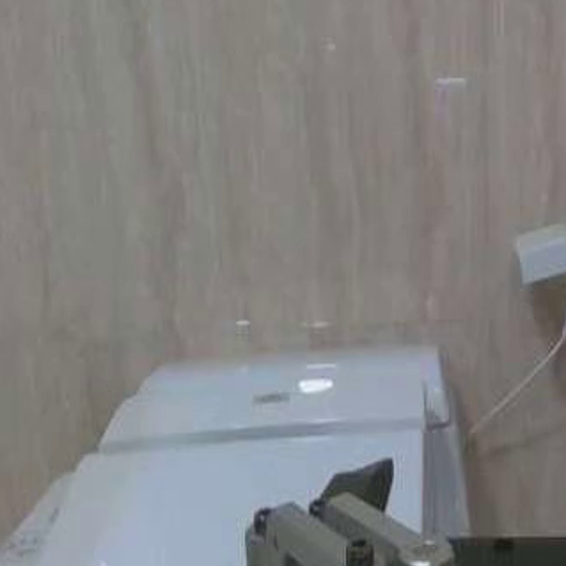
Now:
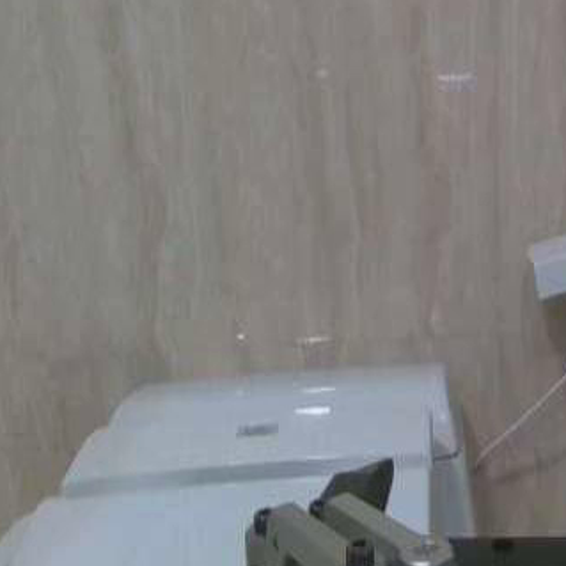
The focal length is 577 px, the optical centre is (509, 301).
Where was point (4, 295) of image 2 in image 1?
[38, 283]
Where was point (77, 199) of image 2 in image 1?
[104, 196]
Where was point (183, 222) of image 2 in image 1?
[200, 216]
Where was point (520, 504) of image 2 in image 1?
[509, 476]
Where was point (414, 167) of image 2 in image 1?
[410, 166]
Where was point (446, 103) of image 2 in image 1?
[439, 107]
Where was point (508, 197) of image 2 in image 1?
[496, 193]
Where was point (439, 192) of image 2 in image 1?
[433, 188]
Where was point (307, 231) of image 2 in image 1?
[313, 224]
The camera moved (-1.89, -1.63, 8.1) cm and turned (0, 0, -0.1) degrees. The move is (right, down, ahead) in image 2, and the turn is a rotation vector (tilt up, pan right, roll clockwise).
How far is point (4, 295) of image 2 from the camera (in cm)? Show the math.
In image 1: (38, 283)
Lens distortion: small
With the camera's turn undone = (38, 283) rotated by (0, 0, 0.1) degrees = (38, 282)
Shift in x = 38 − 4 = 34 px
Pixels from centre = 38 − 509 = -471 px
Depth = (focal length × move right − pixels from centre × move ahead) / shift = (577 × (-1.89) − (-471) × 8.1) / 34 = (-1090.53 − (-3815.1)) / 34 = 2724.57 / 34 = 80.1 cm
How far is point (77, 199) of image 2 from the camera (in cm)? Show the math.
In image 1: (104, 196)
Lens distortion: small, but non-square pixels can throw off triangulation
Depth ≈ 80.1 cm
